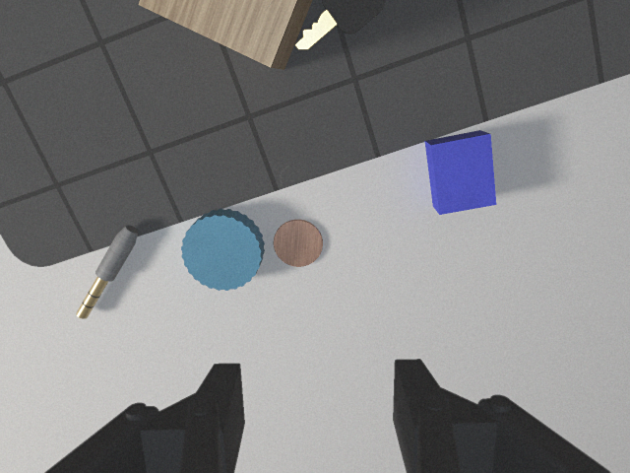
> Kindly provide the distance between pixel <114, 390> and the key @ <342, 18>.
24.1 centimetres
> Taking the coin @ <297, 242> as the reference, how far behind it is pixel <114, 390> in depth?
3.7 centimetres
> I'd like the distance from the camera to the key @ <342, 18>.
20.6 centimetres
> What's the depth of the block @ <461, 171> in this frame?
21.3 centimetres
